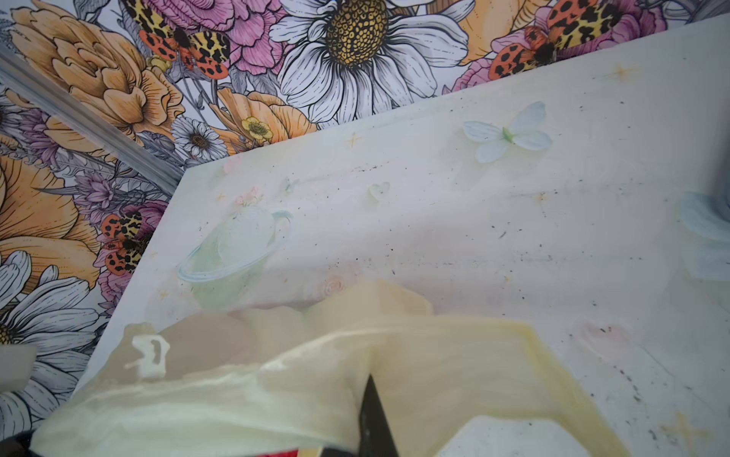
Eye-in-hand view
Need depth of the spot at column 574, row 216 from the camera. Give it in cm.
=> About 28 cm from the camera.
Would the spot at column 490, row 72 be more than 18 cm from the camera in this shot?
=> yep
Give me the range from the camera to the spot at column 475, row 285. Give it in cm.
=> It's 29 cm away.
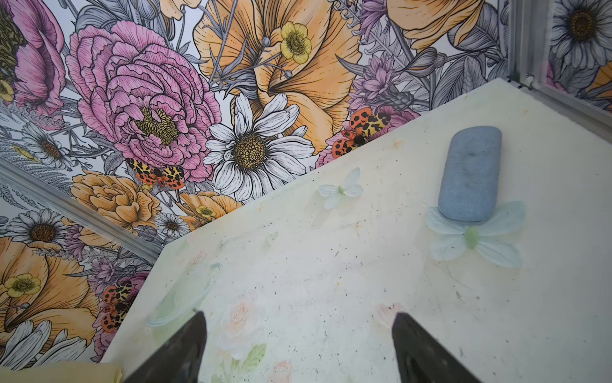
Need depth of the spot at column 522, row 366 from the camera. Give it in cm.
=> About 19 cm from the camera.
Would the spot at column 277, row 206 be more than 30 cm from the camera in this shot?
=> yep
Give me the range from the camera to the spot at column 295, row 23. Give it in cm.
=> It's 38 cm away.
